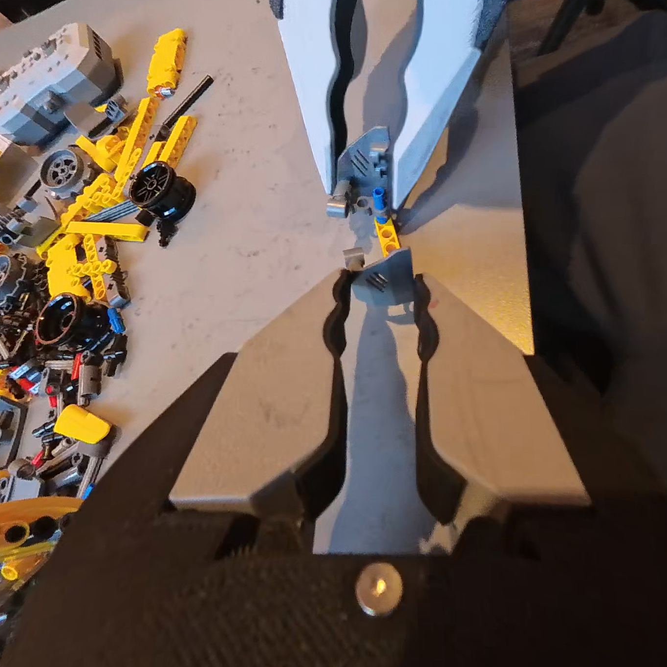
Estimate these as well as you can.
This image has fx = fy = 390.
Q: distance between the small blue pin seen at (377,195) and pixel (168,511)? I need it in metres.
I get 0.135 m.

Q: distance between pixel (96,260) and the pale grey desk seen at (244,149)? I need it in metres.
I get 0.113 m.

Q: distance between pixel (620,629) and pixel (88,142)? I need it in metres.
I get 0.386 m.

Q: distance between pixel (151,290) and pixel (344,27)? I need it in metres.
I get 0.171 m.

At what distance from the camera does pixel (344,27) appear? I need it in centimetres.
Estimated at 14.0 cm.

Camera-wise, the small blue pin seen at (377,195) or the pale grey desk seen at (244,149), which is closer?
The small blue pin, by the look of it.

